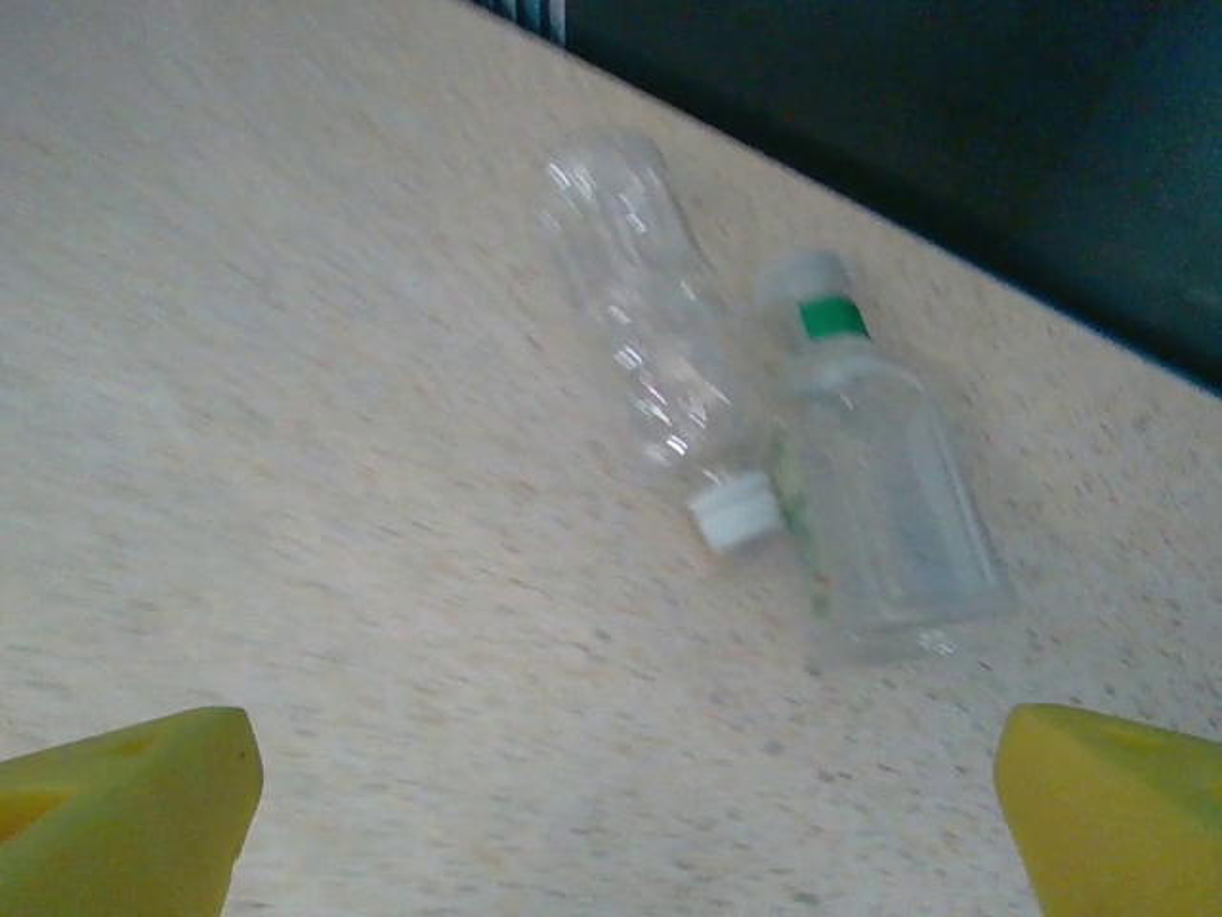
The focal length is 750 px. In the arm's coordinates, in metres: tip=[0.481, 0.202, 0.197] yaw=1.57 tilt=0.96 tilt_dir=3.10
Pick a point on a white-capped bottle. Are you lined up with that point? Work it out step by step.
White-capped bottle: at (640, 325)
Where the gripper would land if lowered straight down: (589, 825)
Gap right in the image ~ 0.015 m
Gap up in the image ~ 0.160 m
Image right, in the arm's axes = (cos(yaw), sin(yaw)) = (cos(1.57), sin(1.57)) = (0.001, 1.000)
Image up, in the arm's axes = (-sin(yaw), cos(yaw)) = (-1.000, 0.001)
Move = gap right * image right + gap up * image up = 0.015 * (0.001, 1.000) + 0.160 * (-1.000, 0.001) = (-0.160, 0.015) m
Target = tip + move = (0.481, 0.202) + (-0.160, 0.015) = (0.321, 0.217) m
Distance to move = sqrt((-0.160)**2 + 0.015**2) = 0.161 m
Lined up (within 0.02 m)? 0.161 >= 0.02, so no
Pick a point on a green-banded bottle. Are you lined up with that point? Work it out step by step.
Green-banded bottle: at (879, 507)
Where the gripper would land if lowered straight down: (589, 825)
Gap right in the image ~ 0.094 m
Gap up in the image ~ 0.093 m
Image right, in the arm's axes = (cos(yaw), sin(yaw)) = (cos(1.57), sin(1.57)) = (0.001, 1.000)
Image up, in the arm's axes = (-sin(yaw), cos(yaw)) = (-1.000, 0.001)
Move = gap right * image right + gap up * image up = 0.094 * (0.001, 1.000) + 0.093 * (-1.000, 0.001) = (-0.093, 0.094) m
Target = tip + move = (0.481, 0.202) + (-0.093, 0.094) = (0.388, 0.296) m
Distance to move = sqrt((-0.093)**2 + 0.094**2) = 0.132 m
Lined up (within 0.02 m)? 0.132 >= 0.02, so no
